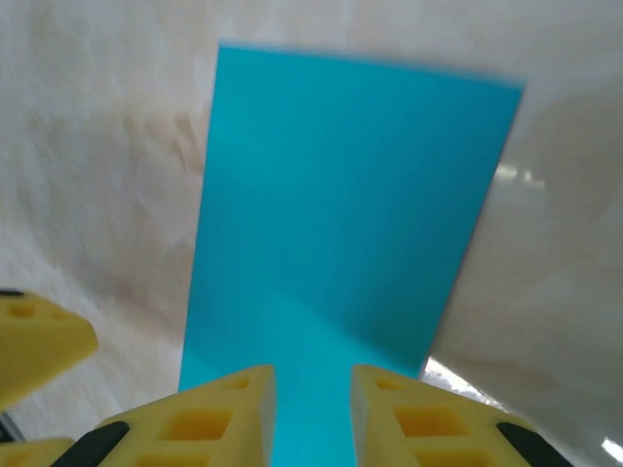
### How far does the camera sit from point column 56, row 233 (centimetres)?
21.9 cm

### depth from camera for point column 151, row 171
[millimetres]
158 mm

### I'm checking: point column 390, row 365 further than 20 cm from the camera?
no

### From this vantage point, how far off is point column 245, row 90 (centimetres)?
12.3 cm

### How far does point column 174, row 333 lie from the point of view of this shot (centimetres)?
16.8 cm

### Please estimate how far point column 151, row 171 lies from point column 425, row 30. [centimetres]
11.8 cm

